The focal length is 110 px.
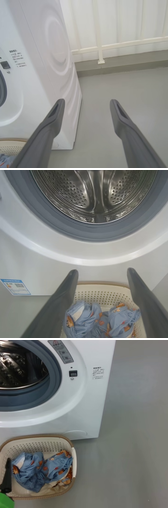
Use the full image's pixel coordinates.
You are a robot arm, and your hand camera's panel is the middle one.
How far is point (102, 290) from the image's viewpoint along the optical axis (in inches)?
16.65

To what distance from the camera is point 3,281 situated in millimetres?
417

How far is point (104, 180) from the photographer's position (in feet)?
1.669

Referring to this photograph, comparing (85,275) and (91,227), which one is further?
(85,275)

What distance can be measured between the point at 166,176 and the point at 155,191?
0.033 meters

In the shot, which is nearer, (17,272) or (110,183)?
(17,272)

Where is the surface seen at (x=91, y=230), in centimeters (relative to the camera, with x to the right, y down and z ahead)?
(2.1, -6.2, 30.7)

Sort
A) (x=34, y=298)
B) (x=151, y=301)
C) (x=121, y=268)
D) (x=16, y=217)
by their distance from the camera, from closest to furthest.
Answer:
(x=151, y=301) < (x=16, y=217) < (x=121, y=268) < (x=34, y=298)

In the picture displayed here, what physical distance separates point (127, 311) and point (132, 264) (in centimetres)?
15.3

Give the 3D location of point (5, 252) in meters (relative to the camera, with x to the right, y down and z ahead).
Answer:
(-0.198, -0.002, 0.329)

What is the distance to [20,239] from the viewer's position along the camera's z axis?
30.5 centimetres

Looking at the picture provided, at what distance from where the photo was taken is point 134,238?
0.990 feet

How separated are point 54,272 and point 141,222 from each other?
29.1cm

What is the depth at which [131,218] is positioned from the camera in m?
0.279

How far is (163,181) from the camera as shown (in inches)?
8.30

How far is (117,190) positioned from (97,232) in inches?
13.78

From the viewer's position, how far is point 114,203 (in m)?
0.566

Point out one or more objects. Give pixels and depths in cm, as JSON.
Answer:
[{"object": "clothes", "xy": [101, 321], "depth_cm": 40.0}]
